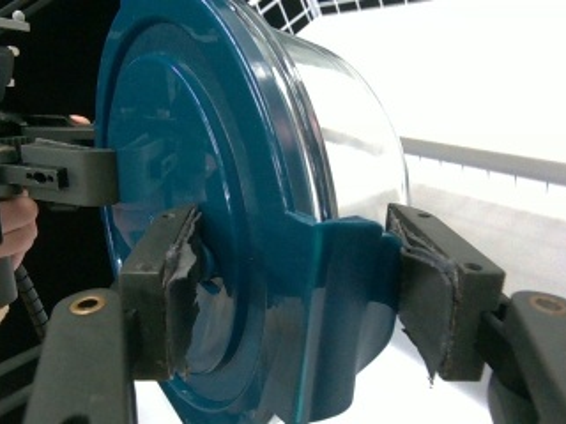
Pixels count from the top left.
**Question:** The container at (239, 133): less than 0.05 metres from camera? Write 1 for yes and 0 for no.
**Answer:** 0

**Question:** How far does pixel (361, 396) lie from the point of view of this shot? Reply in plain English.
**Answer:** Approximately 0.321 metres.

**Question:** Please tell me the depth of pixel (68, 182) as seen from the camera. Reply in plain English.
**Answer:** Approximately 0.149 metres.

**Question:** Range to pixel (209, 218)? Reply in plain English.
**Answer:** Close to 0.094 metres.

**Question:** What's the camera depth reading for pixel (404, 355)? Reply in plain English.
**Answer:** About 0.330 metres from the camera.

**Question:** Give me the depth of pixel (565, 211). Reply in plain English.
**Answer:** It's about 0.346 metres away.

